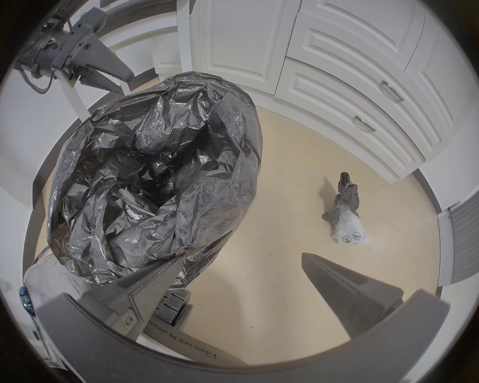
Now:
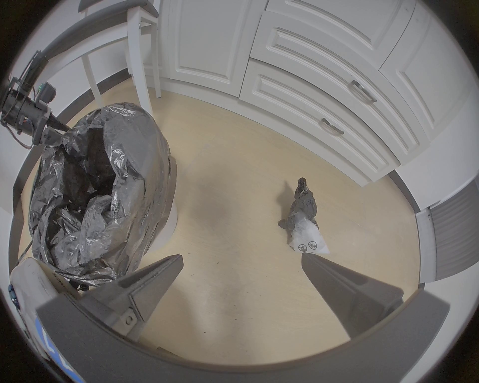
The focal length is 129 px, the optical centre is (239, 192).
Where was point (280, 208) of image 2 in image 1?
[323, 201]
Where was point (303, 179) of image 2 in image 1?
[345, 173]
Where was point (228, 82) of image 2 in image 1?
[264, 80]
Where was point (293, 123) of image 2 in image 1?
[327, 120]
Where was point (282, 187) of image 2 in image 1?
[322, 182]
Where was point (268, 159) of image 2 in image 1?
[307, 155]
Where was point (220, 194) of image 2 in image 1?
[267, 187]
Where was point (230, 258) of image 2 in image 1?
[280, 250]
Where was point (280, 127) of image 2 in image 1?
[314, 124]
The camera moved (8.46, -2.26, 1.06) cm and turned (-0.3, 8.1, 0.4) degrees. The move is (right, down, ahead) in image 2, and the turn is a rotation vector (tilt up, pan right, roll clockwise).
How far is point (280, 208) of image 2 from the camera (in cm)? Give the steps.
In image 1: (323, 201)
Lens distortion: too large to triangulate
Estimated depth ~ 39.9 cm
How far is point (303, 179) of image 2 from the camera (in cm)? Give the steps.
In image 1: (345, 173)
Lens distortion: too large to triangulate
Estimated depth ~ 35.0 cm
